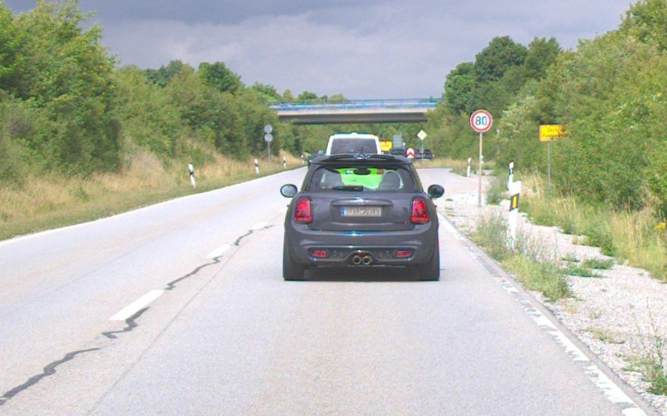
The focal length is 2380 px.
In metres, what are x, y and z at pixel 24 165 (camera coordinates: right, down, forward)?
(-8.60, -1.19, 66.45)

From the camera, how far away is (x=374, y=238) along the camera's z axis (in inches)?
987

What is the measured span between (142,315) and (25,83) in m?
58.5

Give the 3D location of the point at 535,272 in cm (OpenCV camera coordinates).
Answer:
(241, 76, 2831)

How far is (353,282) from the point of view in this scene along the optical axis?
26.6 m

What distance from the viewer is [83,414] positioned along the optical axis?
13458 millimetres

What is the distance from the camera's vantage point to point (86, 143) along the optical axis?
78.9 metres

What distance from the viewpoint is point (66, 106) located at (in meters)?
78.9

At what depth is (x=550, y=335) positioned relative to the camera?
19215 millimetres

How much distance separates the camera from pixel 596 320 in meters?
21.4

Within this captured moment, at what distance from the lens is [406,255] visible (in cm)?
2498

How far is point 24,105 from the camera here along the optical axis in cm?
7294

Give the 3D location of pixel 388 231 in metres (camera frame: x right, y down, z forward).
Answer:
(0.58, 0.24, 25.03)
